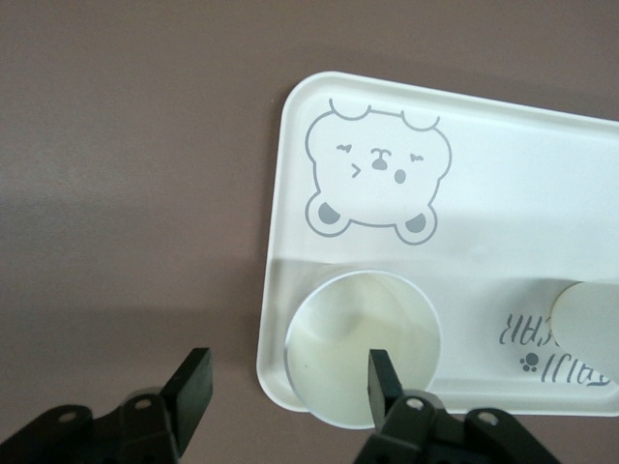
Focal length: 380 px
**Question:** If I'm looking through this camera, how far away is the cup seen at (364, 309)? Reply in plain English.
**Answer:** 9.8 inches or so.

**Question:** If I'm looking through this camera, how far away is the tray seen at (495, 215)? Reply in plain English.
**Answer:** 10.6 inches or so.

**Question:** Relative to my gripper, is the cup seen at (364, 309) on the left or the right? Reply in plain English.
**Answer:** Right!

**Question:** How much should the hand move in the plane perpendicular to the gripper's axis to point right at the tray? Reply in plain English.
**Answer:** Shift 5.6 inches to the right and 2.7 inches up.

